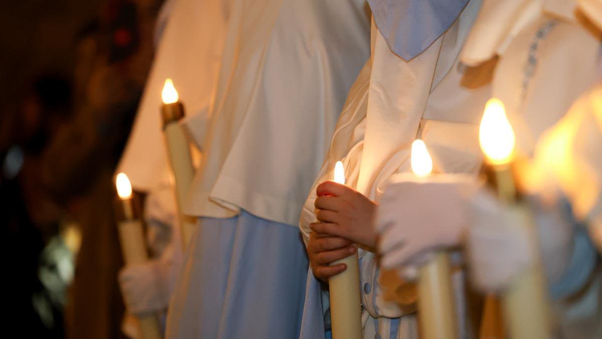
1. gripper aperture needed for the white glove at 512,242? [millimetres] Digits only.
84
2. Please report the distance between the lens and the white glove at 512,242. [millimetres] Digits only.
1157
